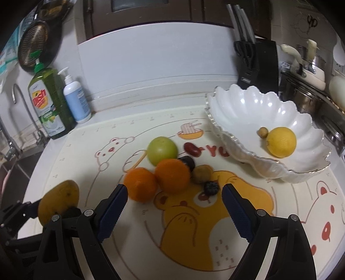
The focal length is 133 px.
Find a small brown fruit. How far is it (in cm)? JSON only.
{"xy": [263, 131], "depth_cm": 22.2}
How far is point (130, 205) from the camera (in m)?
0.165
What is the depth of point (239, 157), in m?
0.166
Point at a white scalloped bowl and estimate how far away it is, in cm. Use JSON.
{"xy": [241, 107], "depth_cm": 29.6}
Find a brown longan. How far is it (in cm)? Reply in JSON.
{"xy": [202, 174], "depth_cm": 17.4}
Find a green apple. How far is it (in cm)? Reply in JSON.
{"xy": [162, 150], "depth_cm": 18.7}
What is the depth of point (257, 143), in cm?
23.0
